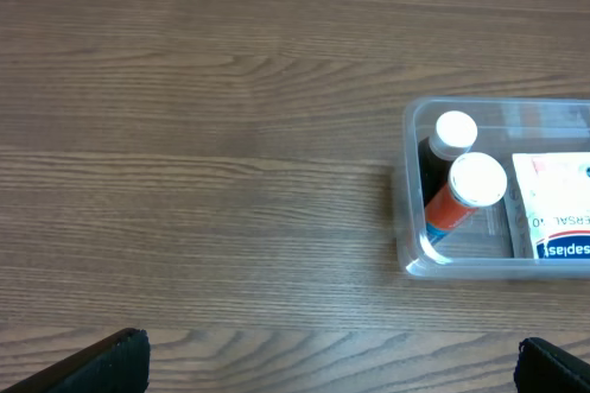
How far is the fingertip position from the box seen at (484, 233)?
=> It measures 30.6 centimetres.
How far is the fingertip position from the white ribbed cap seen at (476, 172)?
=> It measures 16.8 centimetres.
